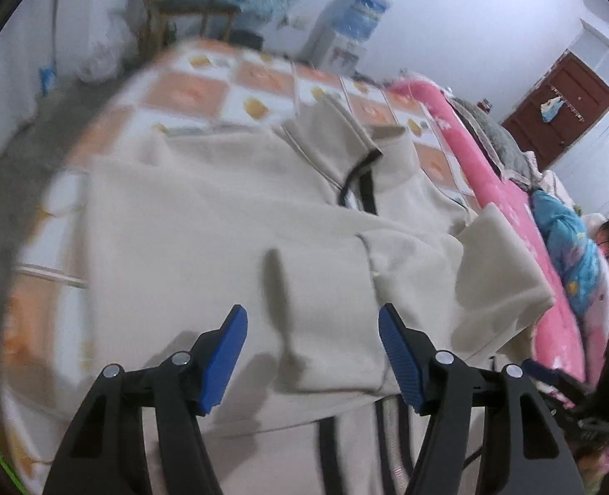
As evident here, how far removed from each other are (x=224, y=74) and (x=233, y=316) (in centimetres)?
35.2

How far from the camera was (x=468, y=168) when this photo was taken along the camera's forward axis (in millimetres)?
435

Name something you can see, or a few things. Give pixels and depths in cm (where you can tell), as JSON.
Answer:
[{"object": "folded sleeve", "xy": [325, 314], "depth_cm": 17.0}, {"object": "water dispenser", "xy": [350, 27]}, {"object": "pink blanket", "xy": [500, 189], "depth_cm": 43.5}]

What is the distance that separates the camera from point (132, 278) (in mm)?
126

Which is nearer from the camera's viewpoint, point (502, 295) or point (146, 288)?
point (146, 288)

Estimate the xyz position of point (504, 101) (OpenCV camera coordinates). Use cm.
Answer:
(218.7, -161.9, 182.1)

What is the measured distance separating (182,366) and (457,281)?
10.68 inches

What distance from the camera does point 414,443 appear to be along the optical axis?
15.6 cm

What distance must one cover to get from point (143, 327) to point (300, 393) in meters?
0.105

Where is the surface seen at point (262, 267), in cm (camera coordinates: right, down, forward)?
(-3.0, 1.4, 17.9)

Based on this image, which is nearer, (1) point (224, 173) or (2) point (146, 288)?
(2) point (146, 288)

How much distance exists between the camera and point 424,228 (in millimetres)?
295

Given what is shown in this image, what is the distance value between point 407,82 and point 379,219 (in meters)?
0.608

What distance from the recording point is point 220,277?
0.527 feet

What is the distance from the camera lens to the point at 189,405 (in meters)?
0.058

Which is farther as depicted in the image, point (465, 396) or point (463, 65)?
point (463, 65)

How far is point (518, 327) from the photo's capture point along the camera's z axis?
16.6cm

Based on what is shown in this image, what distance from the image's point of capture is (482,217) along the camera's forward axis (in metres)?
0.270
